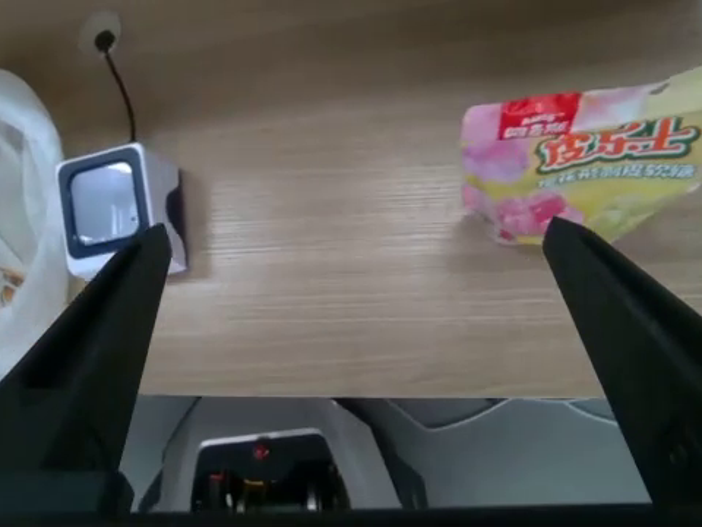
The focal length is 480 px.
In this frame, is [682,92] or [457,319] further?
[457,319]

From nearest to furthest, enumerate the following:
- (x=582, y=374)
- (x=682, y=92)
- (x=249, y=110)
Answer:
(x=682, y=92), (x=582, y=374), (x=249, y=110)

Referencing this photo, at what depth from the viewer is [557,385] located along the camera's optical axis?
0.392 m

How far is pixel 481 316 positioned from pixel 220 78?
355 mm

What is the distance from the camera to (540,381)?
39.5 cm

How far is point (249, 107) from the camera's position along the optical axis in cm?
48.2

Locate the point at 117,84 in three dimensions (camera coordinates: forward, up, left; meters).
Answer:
(0.513, 0.200, 0.260)

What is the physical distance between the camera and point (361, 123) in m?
0.460

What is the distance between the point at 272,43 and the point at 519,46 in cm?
24.3

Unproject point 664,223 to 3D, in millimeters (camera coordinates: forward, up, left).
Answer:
(401, 33, -252)

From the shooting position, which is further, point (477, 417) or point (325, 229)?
point (477, 417)

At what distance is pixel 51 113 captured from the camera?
20.53 inches

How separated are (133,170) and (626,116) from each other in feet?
1.209

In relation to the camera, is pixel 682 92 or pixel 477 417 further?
pixel 477 417

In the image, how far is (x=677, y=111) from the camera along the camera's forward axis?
0.223 m

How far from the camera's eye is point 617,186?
309mm

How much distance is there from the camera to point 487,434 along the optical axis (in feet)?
3.584

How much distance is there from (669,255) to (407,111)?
24.9 centimetres

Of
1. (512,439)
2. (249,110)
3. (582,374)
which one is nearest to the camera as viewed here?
(582,374)

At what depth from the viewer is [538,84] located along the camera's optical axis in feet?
1.459

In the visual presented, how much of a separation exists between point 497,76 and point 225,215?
0.943ft

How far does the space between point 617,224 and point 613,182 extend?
0.046m

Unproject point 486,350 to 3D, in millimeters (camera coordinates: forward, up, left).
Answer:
(405, -72, -111)
